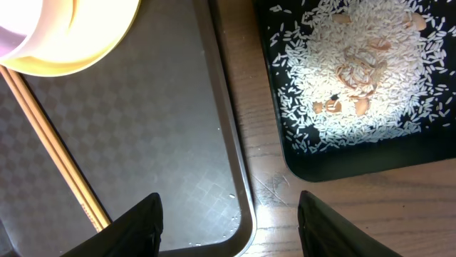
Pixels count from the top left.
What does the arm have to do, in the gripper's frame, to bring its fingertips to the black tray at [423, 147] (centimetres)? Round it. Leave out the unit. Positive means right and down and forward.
(16, 2, 10)
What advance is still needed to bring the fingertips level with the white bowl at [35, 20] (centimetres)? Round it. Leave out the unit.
11
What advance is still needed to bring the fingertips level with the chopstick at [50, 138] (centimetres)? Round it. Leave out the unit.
14
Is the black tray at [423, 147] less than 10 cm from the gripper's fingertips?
No.
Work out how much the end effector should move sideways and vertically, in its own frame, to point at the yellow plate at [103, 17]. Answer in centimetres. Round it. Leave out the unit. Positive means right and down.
(-11, -8)
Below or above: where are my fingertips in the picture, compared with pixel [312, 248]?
Above.
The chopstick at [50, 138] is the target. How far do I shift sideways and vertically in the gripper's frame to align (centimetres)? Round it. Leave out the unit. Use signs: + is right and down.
(-18, 4)
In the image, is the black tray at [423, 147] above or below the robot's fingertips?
Above.
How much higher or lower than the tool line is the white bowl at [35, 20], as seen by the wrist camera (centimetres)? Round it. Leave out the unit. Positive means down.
-7
